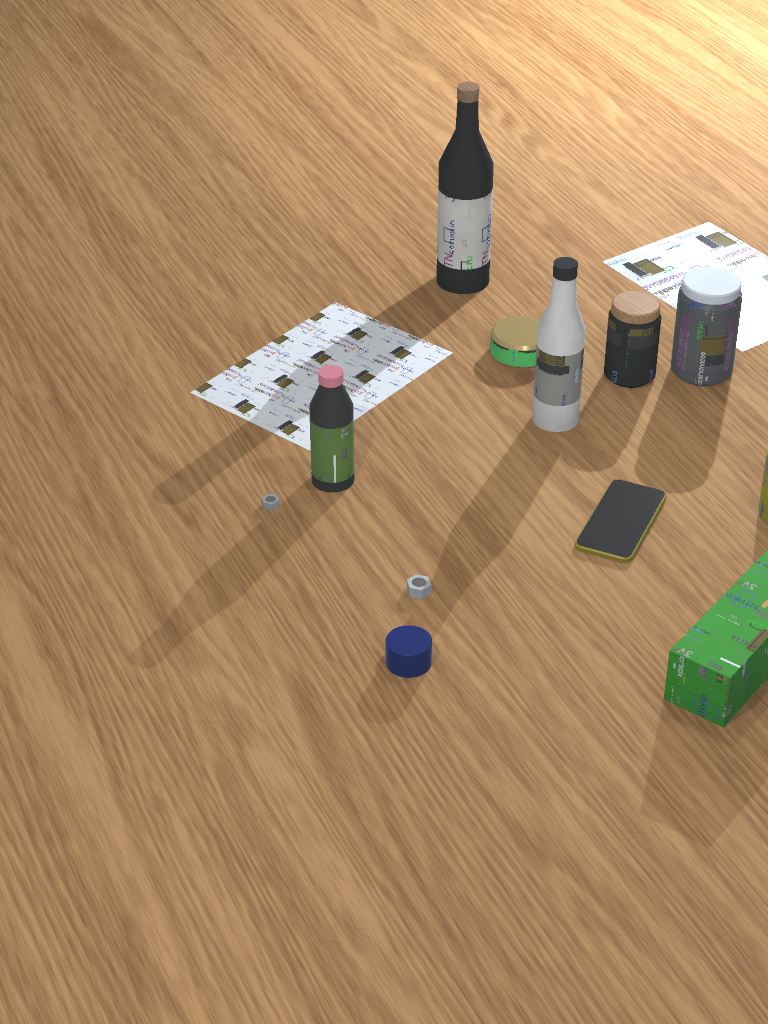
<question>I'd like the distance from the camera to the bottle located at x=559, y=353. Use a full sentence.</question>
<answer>The depth of the bottle located at x=559, y=353 is 2.41 m.</answer>
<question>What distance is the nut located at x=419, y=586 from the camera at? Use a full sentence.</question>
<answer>Along the camera's viewing axis, the nut located at x=419, y=586 is 2.23 m out.</answer>
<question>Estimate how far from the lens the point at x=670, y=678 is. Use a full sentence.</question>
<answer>The point at x=670, y=678 appears at a camera distance of 2.06 m.</answer>
